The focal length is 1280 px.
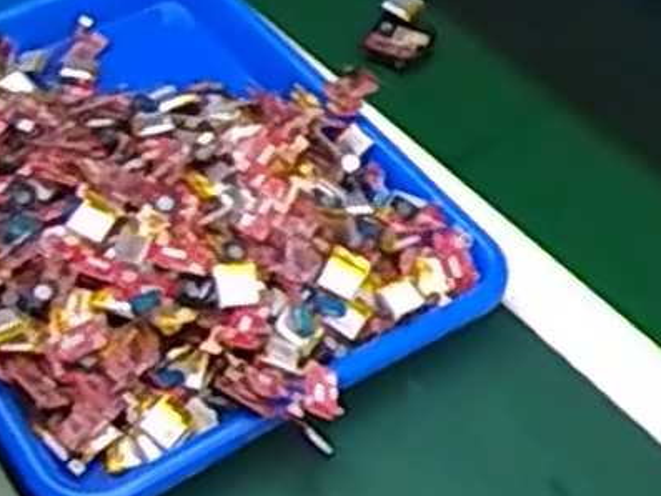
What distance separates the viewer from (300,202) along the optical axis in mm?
603

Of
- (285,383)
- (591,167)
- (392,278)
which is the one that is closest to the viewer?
(285,383)

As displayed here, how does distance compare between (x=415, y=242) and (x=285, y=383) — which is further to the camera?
(x=415, y=242)

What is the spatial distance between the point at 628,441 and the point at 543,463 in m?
0.040

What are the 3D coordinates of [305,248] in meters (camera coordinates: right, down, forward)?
(-0.012, 0.000, 0.592)

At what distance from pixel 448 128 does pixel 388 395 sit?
0.180 meters

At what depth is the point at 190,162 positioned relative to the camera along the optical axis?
0.623 meters

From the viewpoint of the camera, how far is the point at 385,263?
61.8 cm

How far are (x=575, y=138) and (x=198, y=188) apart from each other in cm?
24.8

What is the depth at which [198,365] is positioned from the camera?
1.896 feet

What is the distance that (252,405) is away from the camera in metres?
0.549

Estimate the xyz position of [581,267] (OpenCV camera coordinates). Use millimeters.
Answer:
(137, 10, 695)

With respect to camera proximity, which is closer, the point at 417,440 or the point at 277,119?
the point at 417,440

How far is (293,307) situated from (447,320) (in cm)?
7.2

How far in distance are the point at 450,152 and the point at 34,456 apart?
278 millimetres

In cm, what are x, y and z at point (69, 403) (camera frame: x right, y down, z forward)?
(-11.4, 6.8, 55.9)

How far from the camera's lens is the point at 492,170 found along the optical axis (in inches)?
27.42

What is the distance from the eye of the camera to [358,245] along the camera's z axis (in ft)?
2.002

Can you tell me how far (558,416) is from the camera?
589mm

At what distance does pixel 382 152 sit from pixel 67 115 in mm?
168

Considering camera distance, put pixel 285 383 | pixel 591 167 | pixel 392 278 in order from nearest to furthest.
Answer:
pixel 285 383 < pixel 392 278 < pixel 591 167

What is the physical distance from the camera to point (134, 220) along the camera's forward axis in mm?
596

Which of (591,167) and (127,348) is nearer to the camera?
(127,348)
